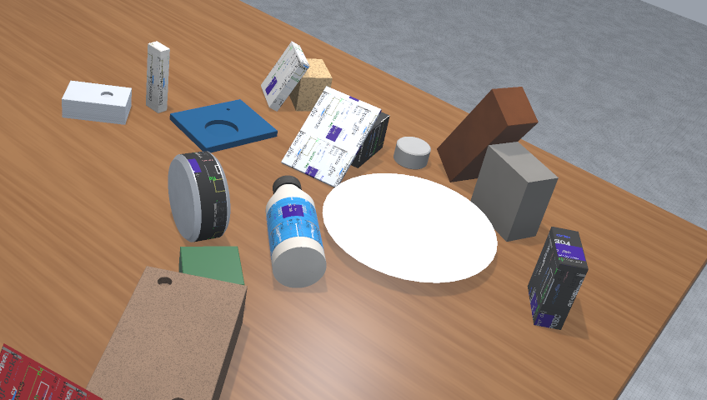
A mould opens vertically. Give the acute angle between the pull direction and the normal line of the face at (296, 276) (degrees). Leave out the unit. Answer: 90
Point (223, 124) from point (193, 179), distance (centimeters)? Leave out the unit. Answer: 24.7
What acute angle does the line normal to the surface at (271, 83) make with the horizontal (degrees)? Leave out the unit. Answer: 27
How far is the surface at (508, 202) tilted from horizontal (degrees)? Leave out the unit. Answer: 90
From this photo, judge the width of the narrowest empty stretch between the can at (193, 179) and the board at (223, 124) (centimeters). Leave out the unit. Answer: 10.3
